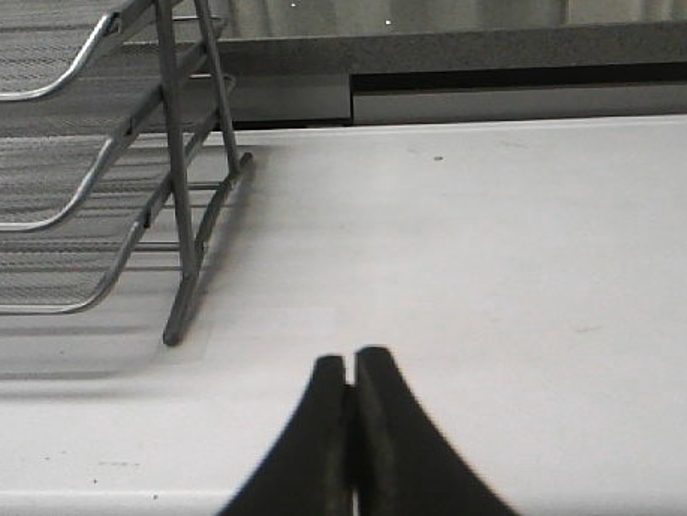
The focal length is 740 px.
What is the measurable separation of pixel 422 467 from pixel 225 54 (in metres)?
0.670

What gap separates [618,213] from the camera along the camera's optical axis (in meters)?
0.553

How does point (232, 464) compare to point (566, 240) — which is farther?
point (566, 240)

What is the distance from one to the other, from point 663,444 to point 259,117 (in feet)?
1.651

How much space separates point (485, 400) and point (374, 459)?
12.42 inches

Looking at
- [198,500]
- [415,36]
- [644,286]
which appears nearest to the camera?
[198,500]

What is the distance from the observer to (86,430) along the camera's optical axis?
0.383 meters

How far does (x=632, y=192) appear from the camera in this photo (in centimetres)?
58.1

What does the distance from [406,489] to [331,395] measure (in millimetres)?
24

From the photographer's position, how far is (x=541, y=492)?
33.5 cm

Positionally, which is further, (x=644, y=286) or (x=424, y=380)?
(x=644, y=286)

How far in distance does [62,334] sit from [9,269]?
88 millimetres

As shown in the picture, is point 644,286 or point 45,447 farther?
point 644,286

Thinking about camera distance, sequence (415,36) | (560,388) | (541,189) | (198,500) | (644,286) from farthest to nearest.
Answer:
(415,36), (541,189), (644,286), (560,388), (198,500)

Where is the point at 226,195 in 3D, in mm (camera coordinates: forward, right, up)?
(571, -91, 49)

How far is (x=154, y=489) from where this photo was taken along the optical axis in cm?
34.9

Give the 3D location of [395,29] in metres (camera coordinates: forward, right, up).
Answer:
(0.701, 0.051, 0.222)

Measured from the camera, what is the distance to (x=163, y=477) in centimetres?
35.4

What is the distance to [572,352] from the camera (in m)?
0.416

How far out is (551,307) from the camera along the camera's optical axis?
45.4 cm

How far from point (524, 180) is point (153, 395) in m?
0.354

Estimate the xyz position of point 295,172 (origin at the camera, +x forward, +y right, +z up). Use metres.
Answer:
(0.646, -0.042, 0.075)

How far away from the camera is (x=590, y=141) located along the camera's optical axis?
0.672m
